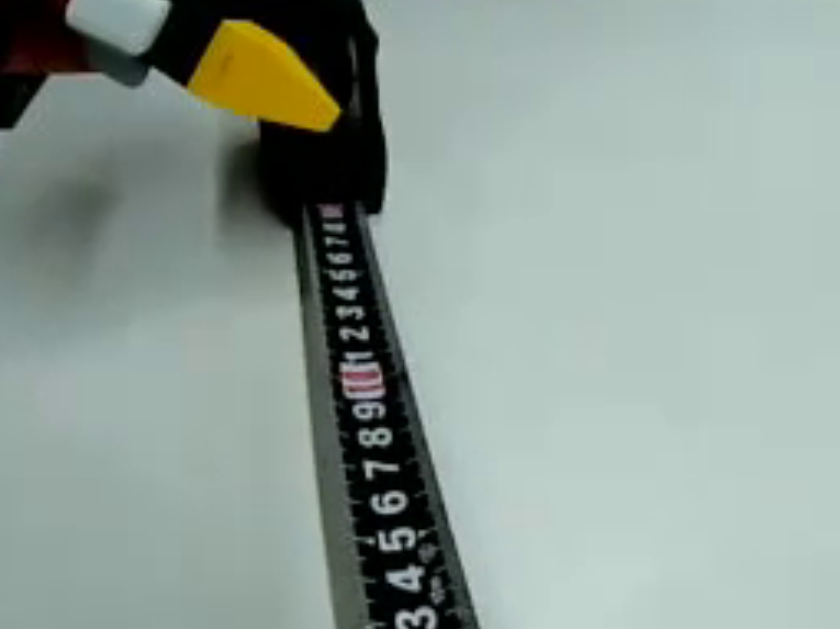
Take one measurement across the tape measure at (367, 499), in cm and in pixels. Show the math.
Actual size ≈ 2.6 cm
Edges: (323, 512), (434, 481)
Apparent size = √((434 - 323)² + (512 - 481)²) = 115 px
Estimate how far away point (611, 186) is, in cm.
25.2
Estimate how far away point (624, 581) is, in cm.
14.4
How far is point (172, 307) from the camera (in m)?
0.215
